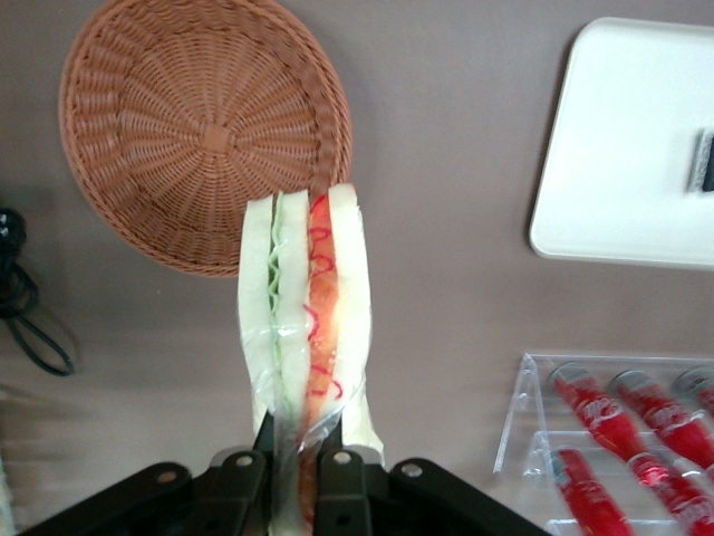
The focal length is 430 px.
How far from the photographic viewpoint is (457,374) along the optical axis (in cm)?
62.4

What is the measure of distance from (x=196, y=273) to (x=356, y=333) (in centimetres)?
39.6

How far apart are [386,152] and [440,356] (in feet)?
0.956

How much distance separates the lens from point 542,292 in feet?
1.907

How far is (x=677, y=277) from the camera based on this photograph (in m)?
0.583

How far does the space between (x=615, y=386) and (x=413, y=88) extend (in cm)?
51.4

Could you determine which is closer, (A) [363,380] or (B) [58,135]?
(A) [363,380]

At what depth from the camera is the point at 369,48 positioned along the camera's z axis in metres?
0.463

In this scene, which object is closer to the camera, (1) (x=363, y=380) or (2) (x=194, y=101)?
(1) (x=363, y=380)

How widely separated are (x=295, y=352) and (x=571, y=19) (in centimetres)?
50.9

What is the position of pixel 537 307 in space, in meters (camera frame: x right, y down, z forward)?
(0.242, 0.046, 0.589)

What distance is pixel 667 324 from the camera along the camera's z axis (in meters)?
0.609

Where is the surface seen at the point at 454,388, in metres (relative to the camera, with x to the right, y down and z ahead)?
(0.138, 0.167, 0.632)

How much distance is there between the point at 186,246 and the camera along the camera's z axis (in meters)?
0.498

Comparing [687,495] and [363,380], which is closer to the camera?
[363,380]

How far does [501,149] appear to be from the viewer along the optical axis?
50.9cm

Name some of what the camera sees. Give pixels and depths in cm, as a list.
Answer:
- tray (629, 145): 51.3 cm
- basket (203, 128): 46.5 cm

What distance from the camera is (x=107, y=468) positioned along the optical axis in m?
0.656
